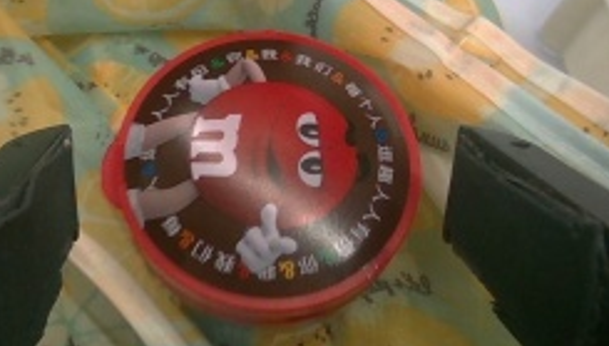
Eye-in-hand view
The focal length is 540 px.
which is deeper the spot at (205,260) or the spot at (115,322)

The spot at (115,322) is farther.

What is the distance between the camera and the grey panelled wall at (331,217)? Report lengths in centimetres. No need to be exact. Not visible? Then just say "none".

none

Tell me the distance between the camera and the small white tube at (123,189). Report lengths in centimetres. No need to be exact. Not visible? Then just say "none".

none

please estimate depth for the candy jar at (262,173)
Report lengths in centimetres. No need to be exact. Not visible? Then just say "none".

Roughly 11 cm.

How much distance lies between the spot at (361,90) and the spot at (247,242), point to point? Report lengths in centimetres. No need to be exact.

Looks like 4 cm.

